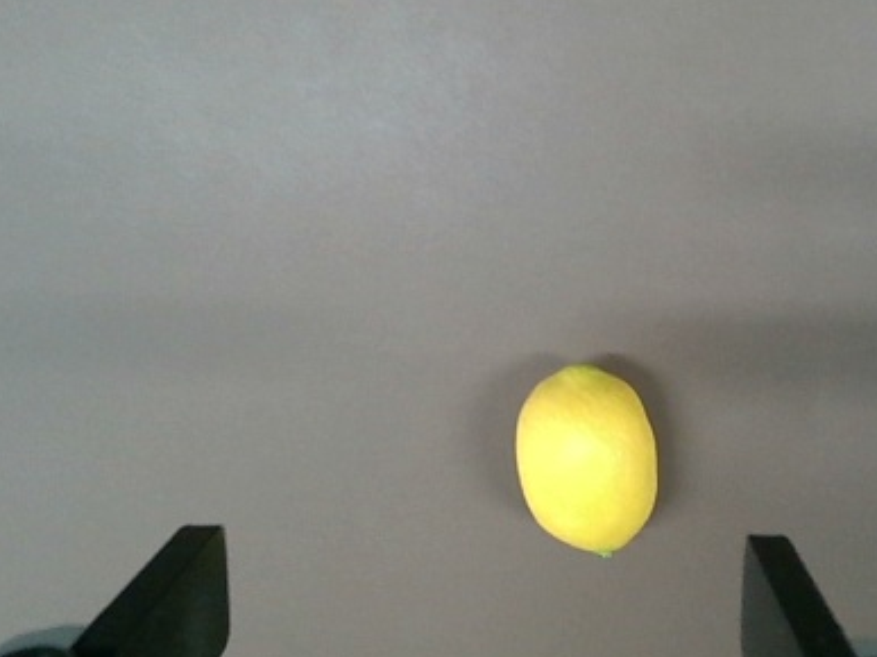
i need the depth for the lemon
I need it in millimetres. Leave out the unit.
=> 373
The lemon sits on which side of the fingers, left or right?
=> right
